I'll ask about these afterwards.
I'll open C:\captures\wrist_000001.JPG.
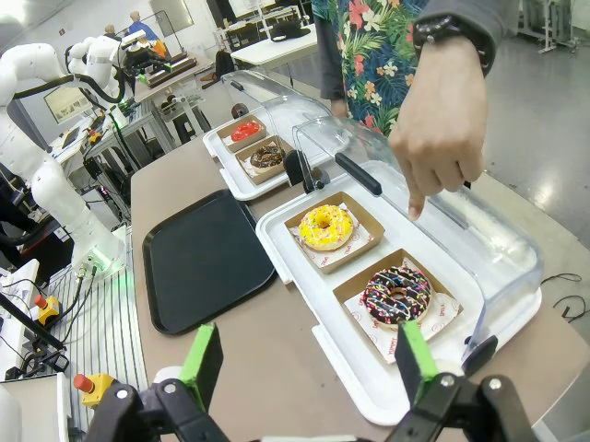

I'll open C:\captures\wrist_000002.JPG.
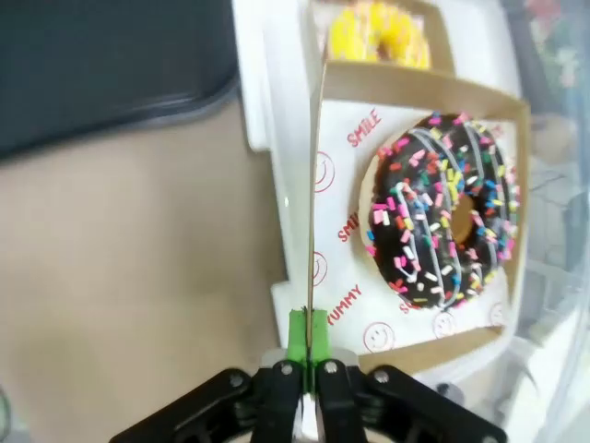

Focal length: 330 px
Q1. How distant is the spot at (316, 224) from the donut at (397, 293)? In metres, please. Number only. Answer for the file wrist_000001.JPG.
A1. 0.203

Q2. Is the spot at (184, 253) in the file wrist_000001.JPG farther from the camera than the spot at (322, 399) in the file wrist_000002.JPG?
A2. yes

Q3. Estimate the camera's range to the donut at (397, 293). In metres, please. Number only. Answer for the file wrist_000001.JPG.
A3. 0.430

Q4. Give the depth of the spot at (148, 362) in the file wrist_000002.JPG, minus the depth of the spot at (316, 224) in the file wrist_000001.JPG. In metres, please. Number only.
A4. -0.329

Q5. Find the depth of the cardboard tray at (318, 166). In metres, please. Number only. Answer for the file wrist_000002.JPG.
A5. 0.144

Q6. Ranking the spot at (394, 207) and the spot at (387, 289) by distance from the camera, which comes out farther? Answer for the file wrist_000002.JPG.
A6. spot at (387, 289)

